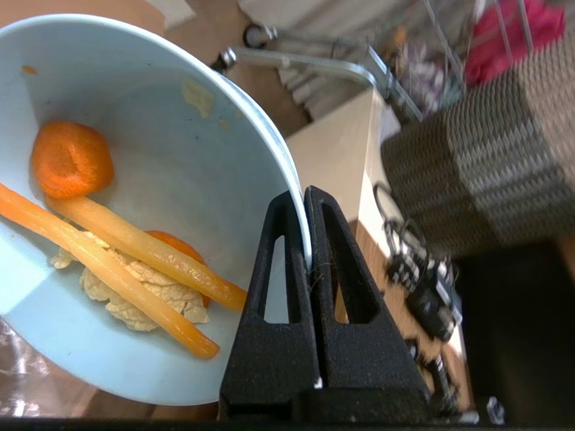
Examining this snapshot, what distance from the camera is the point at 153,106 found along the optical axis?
137 millimetres

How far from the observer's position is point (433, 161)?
2.253 ft

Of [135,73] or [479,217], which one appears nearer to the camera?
[135,73]

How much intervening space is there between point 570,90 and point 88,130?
0.684 meters

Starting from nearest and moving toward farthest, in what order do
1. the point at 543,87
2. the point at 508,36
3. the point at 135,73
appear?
the point at 135,73, the point at 543,87, the point at 508,36

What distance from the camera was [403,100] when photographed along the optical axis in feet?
3.899

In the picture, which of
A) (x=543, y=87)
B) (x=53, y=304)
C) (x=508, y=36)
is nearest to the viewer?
(x=53, y=304)

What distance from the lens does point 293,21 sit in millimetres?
1497

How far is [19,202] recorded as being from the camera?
133 millimetres

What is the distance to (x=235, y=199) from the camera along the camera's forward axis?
0.490ft

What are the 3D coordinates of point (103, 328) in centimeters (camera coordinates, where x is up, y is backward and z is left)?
(-4.7, -15.7, 7.7)

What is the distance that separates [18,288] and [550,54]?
2.519ft

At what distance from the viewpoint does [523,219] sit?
65.2 cm

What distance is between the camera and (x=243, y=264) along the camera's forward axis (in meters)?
0.160

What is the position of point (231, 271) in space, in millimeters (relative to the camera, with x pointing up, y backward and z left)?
(-24, -163, 24)

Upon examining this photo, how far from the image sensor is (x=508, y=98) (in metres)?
0.639

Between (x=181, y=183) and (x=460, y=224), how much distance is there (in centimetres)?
63.0

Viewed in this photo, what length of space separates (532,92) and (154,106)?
26.18 inches

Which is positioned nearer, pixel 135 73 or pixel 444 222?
pixel 135 73

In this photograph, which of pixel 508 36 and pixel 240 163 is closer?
pixel 240 163

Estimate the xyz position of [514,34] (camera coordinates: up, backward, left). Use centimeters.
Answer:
(49.5, -107.7, -62.0)

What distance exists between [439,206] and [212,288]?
61.2 cm
